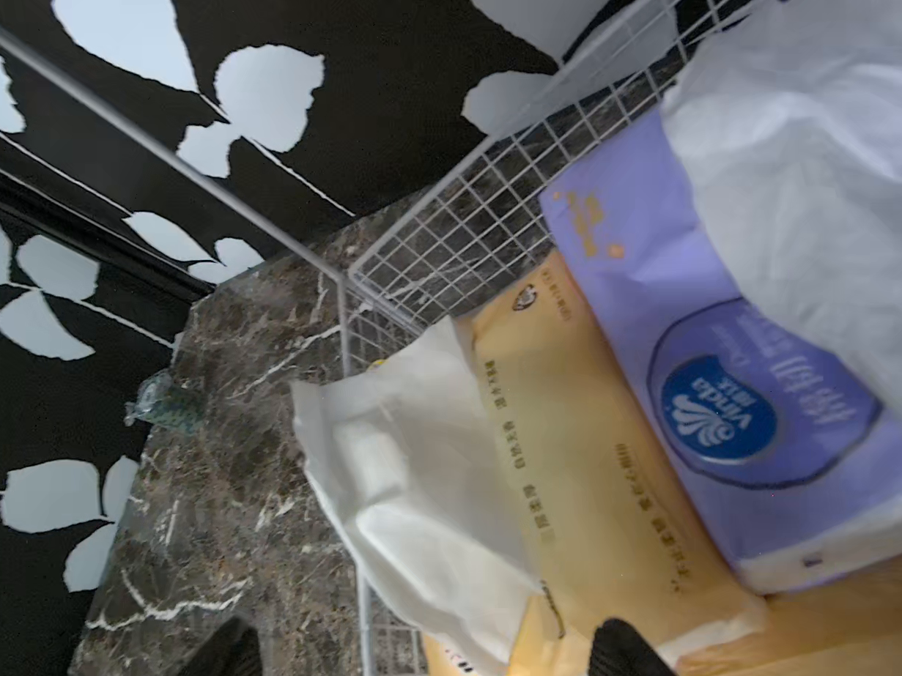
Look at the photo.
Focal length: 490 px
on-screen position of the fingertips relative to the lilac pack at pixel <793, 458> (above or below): below
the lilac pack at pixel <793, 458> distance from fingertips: 3 inches
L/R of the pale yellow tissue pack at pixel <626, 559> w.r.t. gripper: right
